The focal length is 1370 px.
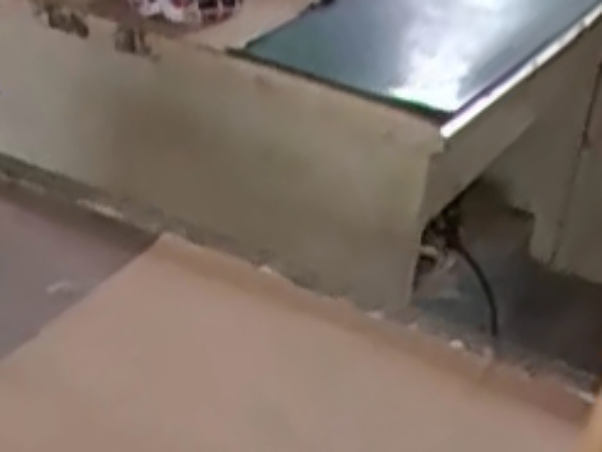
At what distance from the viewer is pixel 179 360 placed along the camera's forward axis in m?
0.806

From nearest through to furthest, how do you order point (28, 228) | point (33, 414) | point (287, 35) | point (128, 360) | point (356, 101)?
point (33, 414)
point (128, 360)
point (28, 228)
point (356, 101)
point (287, 35)

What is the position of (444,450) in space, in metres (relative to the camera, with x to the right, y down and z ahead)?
(0.078, 0.124, 0.776)

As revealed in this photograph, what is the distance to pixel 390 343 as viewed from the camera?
0.863m

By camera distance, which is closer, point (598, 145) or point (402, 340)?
point (402, 340)

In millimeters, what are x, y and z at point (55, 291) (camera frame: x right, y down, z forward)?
(-156, 42, 866)

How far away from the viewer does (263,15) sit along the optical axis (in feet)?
4.838

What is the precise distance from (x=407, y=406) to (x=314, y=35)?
30.41 inches

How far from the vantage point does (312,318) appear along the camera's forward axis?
0.881 meters

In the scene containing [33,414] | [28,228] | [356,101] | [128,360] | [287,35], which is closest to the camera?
[33,414]

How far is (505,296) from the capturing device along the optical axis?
1945 millimetres

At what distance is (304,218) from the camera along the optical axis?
1.443 meters

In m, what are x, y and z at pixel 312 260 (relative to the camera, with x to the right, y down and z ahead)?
(0.011, 0.036, 1.464)

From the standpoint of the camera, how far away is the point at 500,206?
2089 millimetres

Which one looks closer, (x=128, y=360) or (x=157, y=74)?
(x=128, y=360)

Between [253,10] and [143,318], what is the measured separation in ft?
2.224

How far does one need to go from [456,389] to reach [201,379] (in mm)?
153

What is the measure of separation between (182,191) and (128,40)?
0.173 m

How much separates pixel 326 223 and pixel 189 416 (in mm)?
696

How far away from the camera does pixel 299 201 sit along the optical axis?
4.692 ft

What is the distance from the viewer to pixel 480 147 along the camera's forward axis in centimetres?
154.9

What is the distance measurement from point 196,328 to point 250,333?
3.4cm

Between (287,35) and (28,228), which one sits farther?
(287,35)
